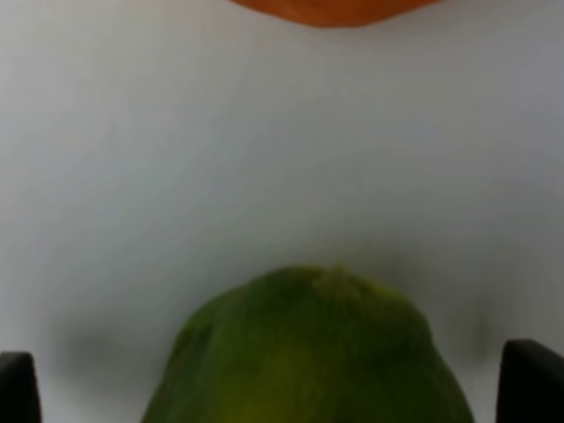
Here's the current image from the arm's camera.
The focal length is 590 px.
Which way should you move, and how far in each direction, so you point directly at the citrus at (308, 370) in inches? Use signs: + is right and up. (0.2, 0.8)
Guess how far the citrus at (308, 370) is from the lens. I need it in inches. 3.6
